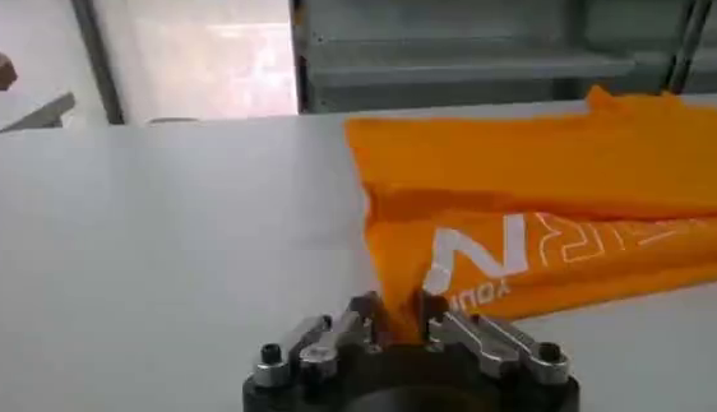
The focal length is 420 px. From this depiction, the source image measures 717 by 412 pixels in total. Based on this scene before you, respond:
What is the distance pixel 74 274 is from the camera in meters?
0.258

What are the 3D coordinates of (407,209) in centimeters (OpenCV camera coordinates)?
(3.5, 0.3, 30.1)

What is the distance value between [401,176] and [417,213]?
2.79 inches

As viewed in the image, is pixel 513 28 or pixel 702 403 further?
pixel 513 28

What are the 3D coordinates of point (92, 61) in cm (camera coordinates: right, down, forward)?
(-91.8, -49.8, 147.1)

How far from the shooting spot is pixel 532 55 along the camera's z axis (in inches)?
46.44

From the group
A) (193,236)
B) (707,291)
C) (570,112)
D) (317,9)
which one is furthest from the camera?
(317,9)

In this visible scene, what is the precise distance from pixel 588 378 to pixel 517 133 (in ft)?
1.059

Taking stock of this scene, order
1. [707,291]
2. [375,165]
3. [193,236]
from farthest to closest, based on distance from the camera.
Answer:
1. [375,165]
2. [193,236]
3. [707,291]

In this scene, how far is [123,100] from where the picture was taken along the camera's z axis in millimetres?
1557

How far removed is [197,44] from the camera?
4.853ft

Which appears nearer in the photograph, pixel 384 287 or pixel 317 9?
pixel 384 287

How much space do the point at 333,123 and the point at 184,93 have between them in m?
1.263

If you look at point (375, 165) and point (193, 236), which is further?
point (375, 165)

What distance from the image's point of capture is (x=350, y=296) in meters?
0.237

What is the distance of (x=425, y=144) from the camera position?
42.6cm

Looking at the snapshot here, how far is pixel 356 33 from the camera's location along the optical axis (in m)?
1.337

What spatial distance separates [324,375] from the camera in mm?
132

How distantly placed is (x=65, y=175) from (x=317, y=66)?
0.775 meters

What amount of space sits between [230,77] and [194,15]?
0.224m

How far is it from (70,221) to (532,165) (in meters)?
0.383

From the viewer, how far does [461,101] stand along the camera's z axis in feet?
4.787

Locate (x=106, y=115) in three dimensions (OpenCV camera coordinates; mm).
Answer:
(-925, -333, 1566)
